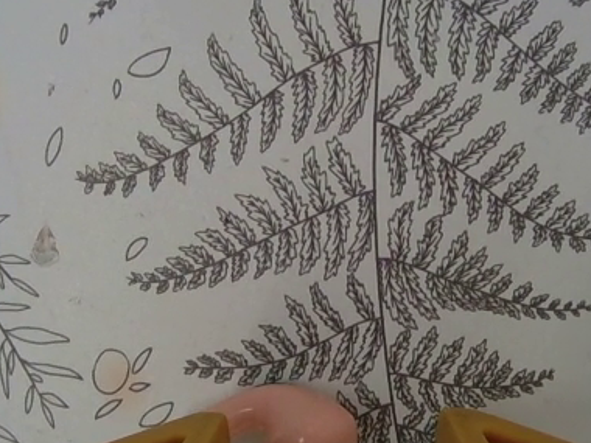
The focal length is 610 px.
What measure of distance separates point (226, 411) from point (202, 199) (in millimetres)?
36

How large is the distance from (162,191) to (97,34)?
0.030 meters

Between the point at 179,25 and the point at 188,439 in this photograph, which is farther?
the point at 179,25

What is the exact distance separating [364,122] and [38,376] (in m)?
0.073

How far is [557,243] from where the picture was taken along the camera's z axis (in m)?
0.099

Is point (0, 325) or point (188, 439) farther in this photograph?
point (0, 325)

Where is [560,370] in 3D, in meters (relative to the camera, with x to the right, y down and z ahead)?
(0.044, 0.025, 0.100)

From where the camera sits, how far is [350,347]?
0.104m

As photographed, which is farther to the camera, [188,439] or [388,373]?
[388,373]

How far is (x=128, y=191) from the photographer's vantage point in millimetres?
108

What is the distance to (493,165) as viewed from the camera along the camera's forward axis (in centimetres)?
10.0

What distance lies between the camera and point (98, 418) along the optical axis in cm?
11.0

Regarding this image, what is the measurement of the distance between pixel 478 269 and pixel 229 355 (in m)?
0.045

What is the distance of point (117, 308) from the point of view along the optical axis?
109mm

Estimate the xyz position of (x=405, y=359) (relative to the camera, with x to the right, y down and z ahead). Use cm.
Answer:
(1.9, 2.3, 10.3)

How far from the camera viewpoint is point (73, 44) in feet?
0.355

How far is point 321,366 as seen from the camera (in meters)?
0.105

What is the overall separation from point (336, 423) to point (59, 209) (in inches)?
2.36

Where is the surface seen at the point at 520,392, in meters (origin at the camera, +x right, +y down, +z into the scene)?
(0.038, 0.029, 0.101)

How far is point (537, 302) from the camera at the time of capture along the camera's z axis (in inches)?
3.93

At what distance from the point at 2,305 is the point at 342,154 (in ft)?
0.216
